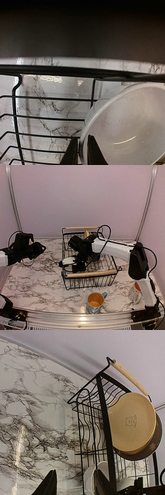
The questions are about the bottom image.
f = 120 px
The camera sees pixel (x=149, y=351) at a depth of 40 cm.
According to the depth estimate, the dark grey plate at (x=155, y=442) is 33 cm from the camera.
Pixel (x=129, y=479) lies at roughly 37 cm from the camera.
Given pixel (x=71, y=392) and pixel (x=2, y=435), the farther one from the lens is pixel (x=71, y=392).
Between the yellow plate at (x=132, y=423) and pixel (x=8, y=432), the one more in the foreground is pixel (x=8, y=432).
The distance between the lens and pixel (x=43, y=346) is 39 cm.
